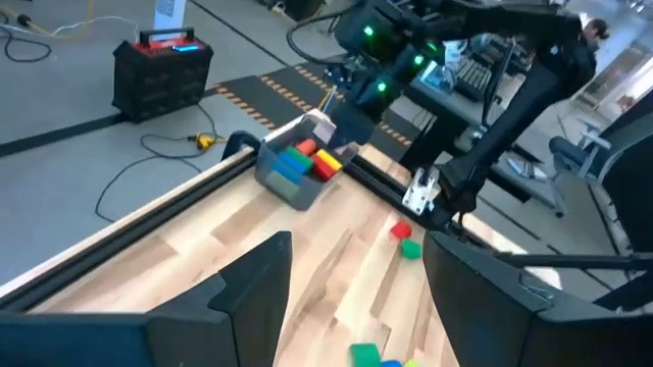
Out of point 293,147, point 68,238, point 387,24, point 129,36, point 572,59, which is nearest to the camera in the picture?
point 387,24

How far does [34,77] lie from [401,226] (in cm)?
209.4

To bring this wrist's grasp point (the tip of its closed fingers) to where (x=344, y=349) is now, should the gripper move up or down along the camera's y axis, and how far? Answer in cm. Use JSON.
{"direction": "down", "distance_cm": 20.4}

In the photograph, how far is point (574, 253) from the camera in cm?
280.7

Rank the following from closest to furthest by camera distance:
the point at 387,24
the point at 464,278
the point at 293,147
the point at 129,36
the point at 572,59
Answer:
the point at 464,278
the point at 387,24
the point at 572,59
the point at 293,147
the point at 129,36

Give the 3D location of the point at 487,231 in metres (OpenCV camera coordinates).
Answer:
(0.391, 0.112, 0.816)

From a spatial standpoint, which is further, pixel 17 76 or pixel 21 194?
pixel 17 76

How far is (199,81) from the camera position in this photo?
201.0 cm

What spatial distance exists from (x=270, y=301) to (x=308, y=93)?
2.979m

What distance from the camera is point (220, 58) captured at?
8.933ft

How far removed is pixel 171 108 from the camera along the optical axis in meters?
1.959

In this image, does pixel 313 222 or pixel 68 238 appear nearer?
pixel 313 222

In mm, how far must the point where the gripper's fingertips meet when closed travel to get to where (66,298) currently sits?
400

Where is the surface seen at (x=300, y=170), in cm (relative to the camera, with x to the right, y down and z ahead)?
(-5.6, -3.1, 63.7)

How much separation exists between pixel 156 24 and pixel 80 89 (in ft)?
2.351

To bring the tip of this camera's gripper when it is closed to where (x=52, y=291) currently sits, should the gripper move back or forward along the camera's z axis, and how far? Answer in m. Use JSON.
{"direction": "forward", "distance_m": 0.243}

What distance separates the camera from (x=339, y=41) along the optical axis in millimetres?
425

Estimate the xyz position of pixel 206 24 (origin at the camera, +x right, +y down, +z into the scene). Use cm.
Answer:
(-115.4, -152.3, 308.2)

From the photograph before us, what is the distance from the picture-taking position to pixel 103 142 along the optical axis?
1.613 meters

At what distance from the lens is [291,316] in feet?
1.489

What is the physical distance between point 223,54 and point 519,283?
310.7 centimetres

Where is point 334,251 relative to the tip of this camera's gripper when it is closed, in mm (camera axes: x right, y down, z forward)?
(-2, 93, 463)

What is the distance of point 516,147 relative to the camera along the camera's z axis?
3.847 feet

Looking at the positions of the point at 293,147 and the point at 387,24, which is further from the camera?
the point at 293,147

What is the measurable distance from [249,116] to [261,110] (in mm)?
150

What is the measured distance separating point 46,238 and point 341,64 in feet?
4.357

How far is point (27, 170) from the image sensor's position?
1345 millimetres
